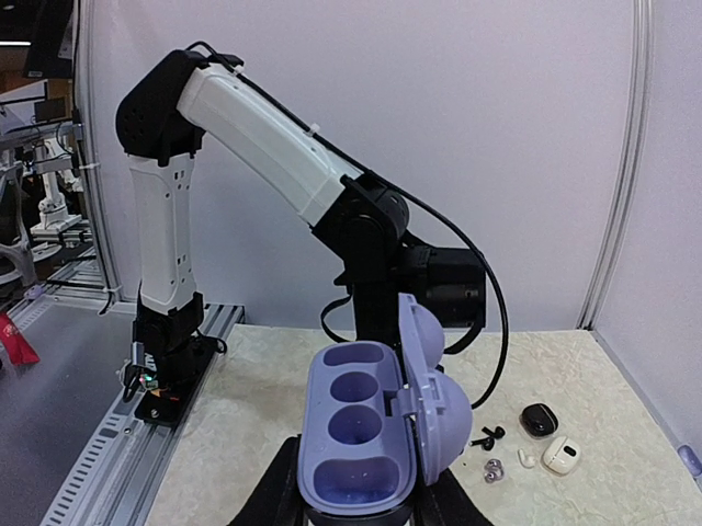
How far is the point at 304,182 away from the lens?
0.995 ft

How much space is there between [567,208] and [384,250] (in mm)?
495

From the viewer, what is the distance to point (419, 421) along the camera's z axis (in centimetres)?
7.6

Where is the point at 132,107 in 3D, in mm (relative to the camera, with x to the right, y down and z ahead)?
(-221, -155, 310)

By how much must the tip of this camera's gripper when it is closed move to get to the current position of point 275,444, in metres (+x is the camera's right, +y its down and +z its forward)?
(-0.097, 0.175, 0.330)

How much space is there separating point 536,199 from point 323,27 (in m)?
0.465

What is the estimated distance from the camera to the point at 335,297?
0.702 metres

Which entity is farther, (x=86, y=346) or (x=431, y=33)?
(x=86, y=346)

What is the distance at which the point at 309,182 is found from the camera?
302 millimetres

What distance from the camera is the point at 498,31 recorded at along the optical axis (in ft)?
1.614

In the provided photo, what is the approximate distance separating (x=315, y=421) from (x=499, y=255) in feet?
2.082

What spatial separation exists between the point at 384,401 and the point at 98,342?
2.227 feet

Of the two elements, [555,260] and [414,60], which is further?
[555,260]

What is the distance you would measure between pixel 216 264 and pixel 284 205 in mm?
183

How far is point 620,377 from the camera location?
52.2cm

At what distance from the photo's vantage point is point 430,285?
1.038 ft

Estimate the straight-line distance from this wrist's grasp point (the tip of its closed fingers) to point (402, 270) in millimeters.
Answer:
230

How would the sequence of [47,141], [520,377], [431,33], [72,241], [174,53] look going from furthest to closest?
[72,241] > [47,141] > [520,377] > [431,33] > [174,53]

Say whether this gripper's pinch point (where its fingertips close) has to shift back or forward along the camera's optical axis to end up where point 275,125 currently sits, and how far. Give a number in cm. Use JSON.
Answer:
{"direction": "forward", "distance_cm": 20.0}

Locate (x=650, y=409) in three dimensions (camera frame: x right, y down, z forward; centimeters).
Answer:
(48.9, 24.2, 44.5)

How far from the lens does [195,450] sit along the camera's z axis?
1.305 feet

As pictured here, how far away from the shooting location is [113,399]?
0.451 metres

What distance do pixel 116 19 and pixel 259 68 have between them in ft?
1.014

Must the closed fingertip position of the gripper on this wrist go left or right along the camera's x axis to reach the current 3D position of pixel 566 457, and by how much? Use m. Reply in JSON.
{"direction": "right", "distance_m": 0.264}

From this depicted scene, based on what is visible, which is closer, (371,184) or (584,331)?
(371,184)

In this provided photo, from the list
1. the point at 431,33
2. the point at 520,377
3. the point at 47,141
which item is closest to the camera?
the point at 431,33

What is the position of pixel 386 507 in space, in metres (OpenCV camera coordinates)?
(0.007, 0.051, 0.066)
